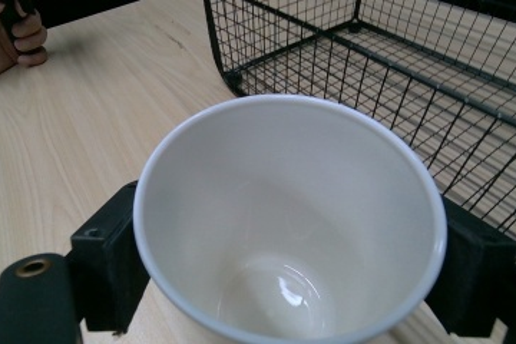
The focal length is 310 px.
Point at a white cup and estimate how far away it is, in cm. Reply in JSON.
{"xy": [287, 230], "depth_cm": 12.1}
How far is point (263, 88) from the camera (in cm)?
32.1
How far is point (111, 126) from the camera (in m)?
0.301
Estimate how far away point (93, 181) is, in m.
0.256
